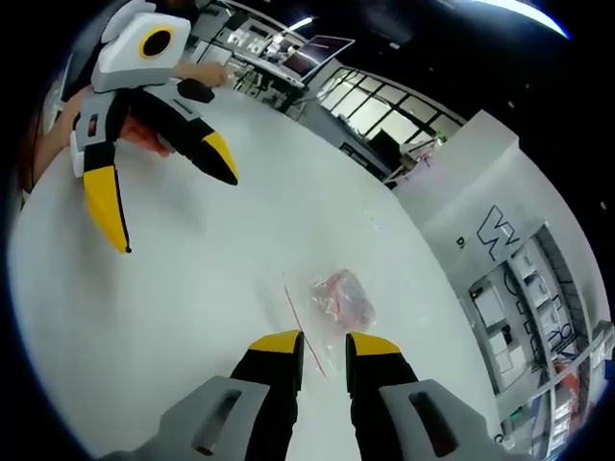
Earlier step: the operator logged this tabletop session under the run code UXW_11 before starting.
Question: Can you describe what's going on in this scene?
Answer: A gripper with two fingers reaches over a white table holding a thin red strip and a crumpled clear plastic bag. Another gripper with a white body is at the upper left, with a person's hand beside it. Behind the table is an indoor workspace with desks, a monitor, windows and shelves.

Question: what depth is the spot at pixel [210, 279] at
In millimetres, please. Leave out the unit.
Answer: 148

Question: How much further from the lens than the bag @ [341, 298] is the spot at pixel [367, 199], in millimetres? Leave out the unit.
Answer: 418

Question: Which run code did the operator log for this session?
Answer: UXW_11

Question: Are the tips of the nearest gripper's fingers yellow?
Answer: Yes, they are

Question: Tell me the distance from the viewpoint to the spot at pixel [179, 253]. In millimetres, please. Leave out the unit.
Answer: 140

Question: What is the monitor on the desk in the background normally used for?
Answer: Showing a computer's display

